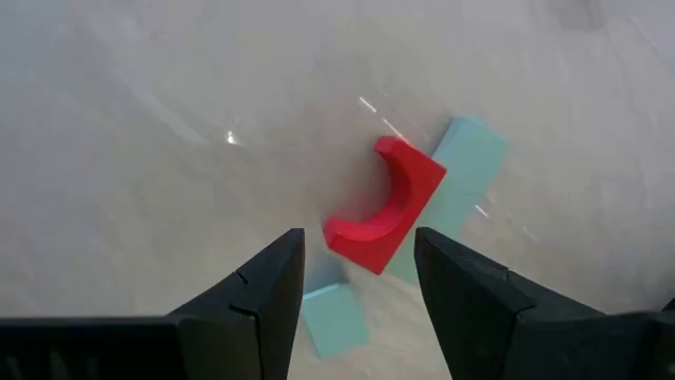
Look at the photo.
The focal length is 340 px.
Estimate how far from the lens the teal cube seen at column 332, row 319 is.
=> approx. 0.185 meters
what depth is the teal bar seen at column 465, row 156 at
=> approx. 0.186 meters
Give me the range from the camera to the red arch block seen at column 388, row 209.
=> approx. 0.185 meters
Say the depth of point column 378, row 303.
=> approx. 0.202 meters
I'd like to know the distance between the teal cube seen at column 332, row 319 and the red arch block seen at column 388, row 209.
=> approx. 0.067 meters
